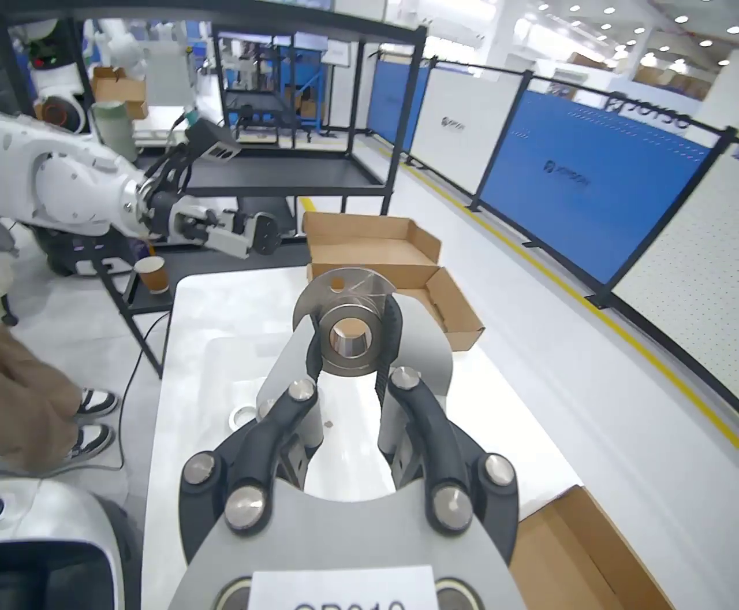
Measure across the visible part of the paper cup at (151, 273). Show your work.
Real span ≈ 12.4 cm
Edges: (147, 256), (157, 294)
Span in the image = √((157 − 147)² + (294 − 256)²) = 39 px
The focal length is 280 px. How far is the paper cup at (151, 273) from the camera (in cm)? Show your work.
Distance from the camera = focal length × real span ÷ span in the image = 280 × 12.4 ÷ 39 = 89.0 cm
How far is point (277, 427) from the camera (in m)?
0.073
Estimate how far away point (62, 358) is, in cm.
102.1
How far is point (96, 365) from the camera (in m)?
1.027
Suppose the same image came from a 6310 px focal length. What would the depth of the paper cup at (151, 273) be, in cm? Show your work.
Distance from the camera = focal length × real span ÷ span in the image = 6310 × 12.4 ÷ 39 = 2006.3 cm
